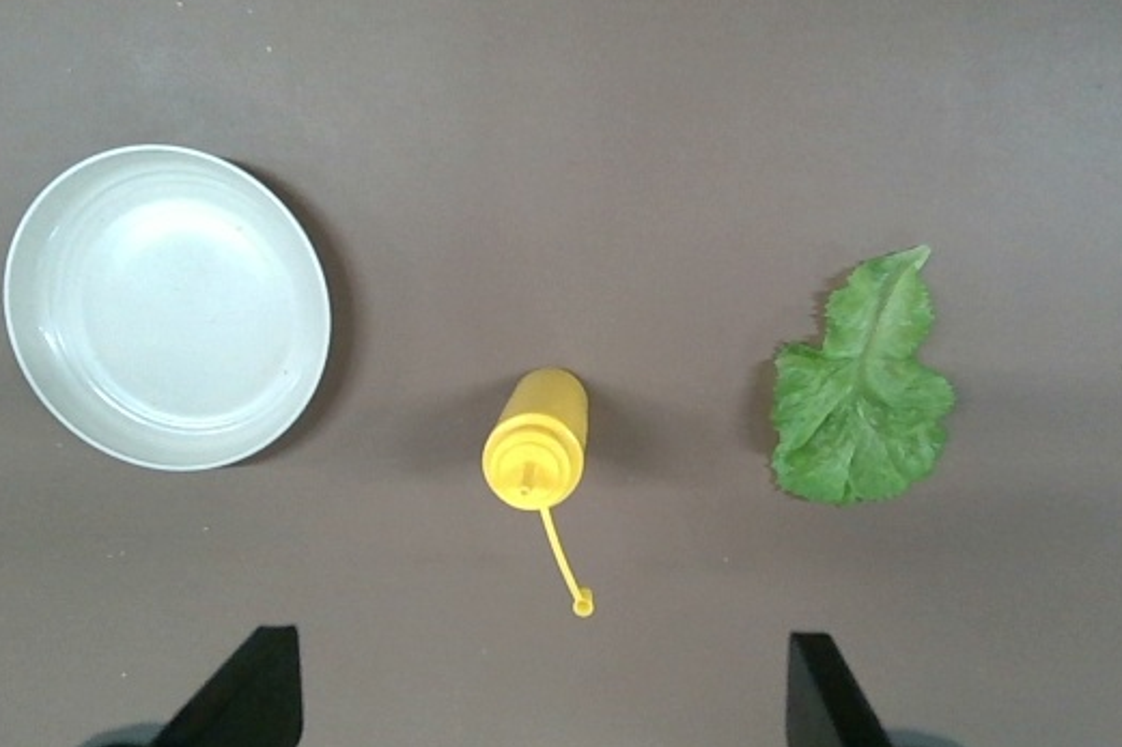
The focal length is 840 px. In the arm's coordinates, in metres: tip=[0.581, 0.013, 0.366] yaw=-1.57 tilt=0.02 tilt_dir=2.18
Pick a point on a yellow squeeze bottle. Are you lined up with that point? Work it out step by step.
Yellow squeeze bottle: at (537, 446)
Going straight down, the gripper lands at: (594, 367)
Error right in the picture ≈ -0.023 m
Error up in the picture ≈ -0.014 m
Picture right, in the arm's axes = (cos(yaw), sin(yaw)) = (cos(-1.57), sin(-1.57)) = (0.001, -1.000)
Picture up, in the arm's axes = (-sin(yaw), cos(yaw)) = (1.000, 0.001)
Move = error right * picture right + error up * picture up = -0.023 * (0.001, -1.000) + (-0.014) * (1.000, 0.001) = (-0.014, 0.023) m
Target = tip + move = (0.581, 0.013) + (-0.014, 0.023) = (0.567, 0.036) m
Distance to move = sqrt((-0.014)^2 + 0.023^2) = 0.027 m
Lined up (within 0.02 m)? 0.027 >= 0.02, so no
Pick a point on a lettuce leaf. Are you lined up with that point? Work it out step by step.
Lettuce leaf: at (862, 410)
Going straight down, the gripper lands at: (594, 367)
Error right in the picture ≈ 0.167 m
Error up in the picture ≈ -0.028 m
Picture right, in the arm's axes = (cos(yaw), sin(yaw)) = (cos(-1.57), sin(-1.57)) = (0.001, -1.000)
Picture up, in the arm's axes = (-sin(yaw), cos(yaw)) = (1.000, 0.001)
Move = error right * picture right + error up * picture up = 0.167 * (0.001, -1.000) + (-0.028) * (1.000, 0.001) = (-0.028, -0.167) m
Target = tip + move = (0.581, 0.013) + (-0.028, -0.167) = (0.553, -0.154) m
Distance to move = sqrt((-0.028)^2 + (-0.167)^2) = 0.169 m
Lined up (within 0.02 m)? 0.169 >= 0.02, so no
